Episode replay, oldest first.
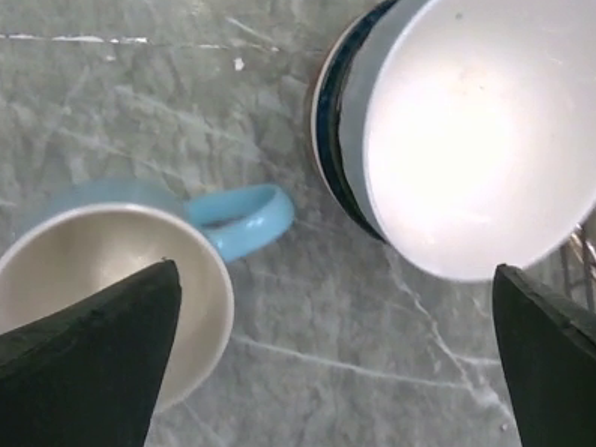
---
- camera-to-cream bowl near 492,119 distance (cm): 25
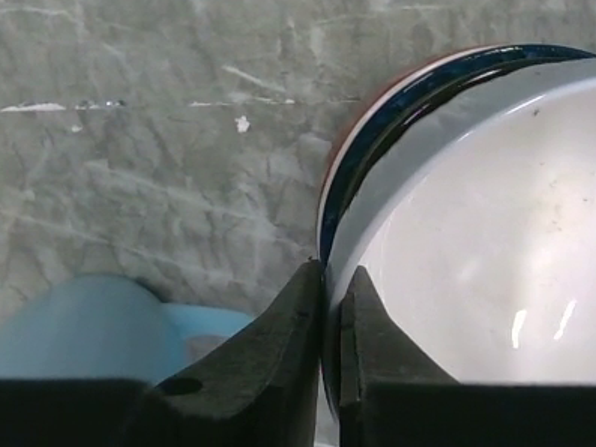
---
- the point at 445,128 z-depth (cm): 12
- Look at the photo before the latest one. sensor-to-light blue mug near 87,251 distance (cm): 29
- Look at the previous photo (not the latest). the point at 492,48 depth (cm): 23
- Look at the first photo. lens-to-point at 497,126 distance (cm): 24
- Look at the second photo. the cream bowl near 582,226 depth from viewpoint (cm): 16
